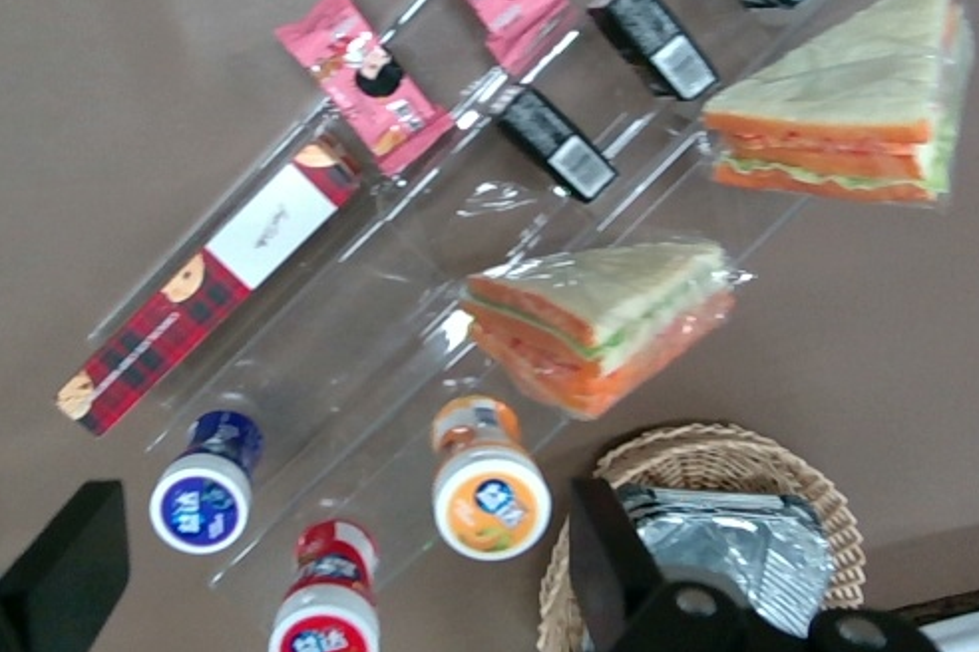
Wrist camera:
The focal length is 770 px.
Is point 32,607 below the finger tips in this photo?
Yes.
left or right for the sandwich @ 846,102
Right, judging by the image.
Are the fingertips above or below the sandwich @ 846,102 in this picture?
The fingertips appear below the sandwich @ 846,102 in the picture.
